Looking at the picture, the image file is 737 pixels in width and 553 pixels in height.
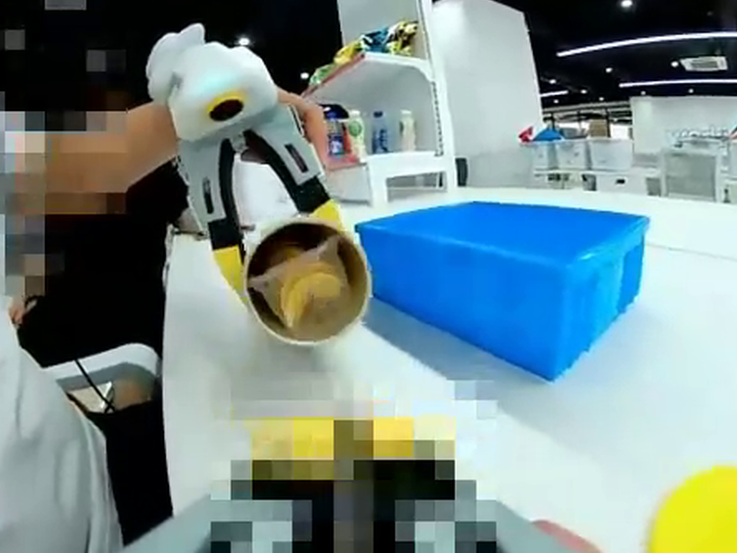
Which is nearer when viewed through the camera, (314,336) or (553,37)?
(314,336)

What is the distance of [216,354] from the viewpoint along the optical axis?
264mm

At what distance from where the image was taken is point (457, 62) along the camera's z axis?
2547 mm

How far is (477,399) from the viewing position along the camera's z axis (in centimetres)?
18.2

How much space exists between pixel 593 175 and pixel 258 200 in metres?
2.225

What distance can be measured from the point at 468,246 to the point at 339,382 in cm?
11.8

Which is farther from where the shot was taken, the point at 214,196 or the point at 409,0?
the point at 409,0

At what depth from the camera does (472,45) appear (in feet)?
7.841

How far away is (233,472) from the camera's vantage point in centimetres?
14.3

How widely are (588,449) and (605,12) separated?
4865mm

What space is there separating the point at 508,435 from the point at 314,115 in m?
0.279

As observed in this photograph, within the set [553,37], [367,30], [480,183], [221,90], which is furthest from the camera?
[553,37]

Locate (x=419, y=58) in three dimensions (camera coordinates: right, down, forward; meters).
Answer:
(0.204, -0.835, 1.159)

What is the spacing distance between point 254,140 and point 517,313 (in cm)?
22.7

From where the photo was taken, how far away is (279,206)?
115.4 cm

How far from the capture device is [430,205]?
1.009m

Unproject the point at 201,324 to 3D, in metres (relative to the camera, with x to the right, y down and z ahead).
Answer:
(-0.168, 0.052, 0.326)

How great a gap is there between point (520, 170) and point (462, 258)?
215.8 centimetres

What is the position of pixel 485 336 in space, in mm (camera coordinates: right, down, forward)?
(78, 41, 223)

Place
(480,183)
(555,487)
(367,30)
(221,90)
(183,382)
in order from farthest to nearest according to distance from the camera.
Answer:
(480,183) > (367,30) > (183,382) > (221,90) > (555,487)

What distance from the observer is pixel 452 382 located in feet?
0.662

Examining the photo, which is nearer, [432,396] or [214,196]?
[432,396]

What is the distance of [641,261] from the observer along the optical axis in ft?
0.754
